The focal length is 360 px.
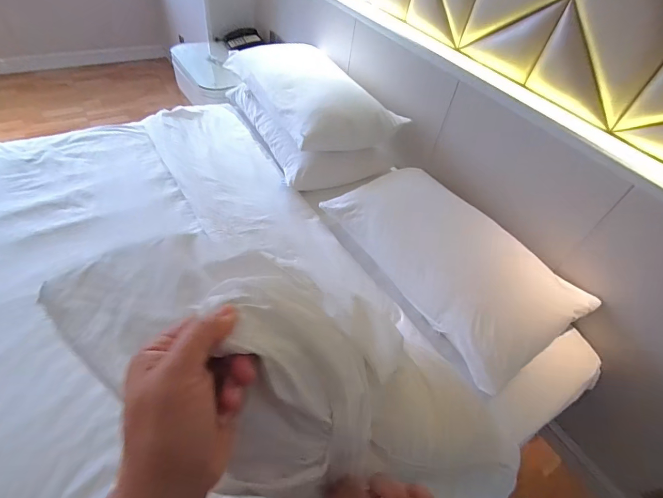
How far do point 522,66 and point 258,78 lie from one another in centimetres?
100.2

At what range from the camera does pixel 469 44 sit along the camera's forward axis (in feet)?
4.20

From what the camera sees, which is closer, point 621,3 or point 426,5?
point 621,3

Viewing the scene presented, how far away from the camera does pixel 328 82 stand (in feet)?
4.58

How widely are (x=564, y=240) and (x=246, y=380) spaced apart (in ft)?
3.91

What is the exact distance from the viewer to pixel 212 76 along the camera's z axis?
7.240 ft

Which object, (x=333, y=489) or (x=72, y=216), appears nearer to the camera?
(x=333, y=489)

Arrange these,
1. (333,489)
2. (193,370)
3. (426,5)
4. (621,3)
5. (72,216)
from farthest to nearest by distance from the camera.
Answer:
(426,5), (72,216), (621,3), (333,489), (193,370)

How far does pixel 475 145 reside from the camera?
1.29 metres

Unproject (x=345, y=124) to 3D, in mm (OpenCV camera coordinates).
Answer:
(49, -444, 1278)

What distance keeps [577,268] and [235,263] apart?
1.22 metres

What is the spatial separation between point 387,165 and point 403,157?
7.8 cm

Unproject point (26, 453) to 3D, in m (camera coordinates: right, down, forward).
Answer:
(-0.626, 0.419, 0.737)

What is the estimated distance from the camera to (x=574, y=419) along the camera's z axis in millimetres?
1317

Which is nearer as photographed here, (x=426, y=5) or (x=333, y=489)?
(x=333, y=489)

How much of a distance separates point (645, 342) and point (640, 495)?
1.629 ft

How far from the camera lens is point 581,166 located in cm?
101.8

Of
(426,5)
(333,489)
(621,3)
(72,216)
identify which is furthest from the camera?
(426,5)

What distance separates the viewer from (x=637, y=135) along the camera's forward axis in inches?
38.63

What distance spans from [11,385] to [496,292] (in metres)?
1.17

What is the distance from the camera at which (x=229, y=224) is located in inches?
46.72

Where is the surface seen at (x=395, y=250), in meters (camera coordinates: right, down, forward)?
(0.197, 0.004, 1.110)

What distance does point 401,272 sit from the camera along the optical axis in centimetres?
110.3
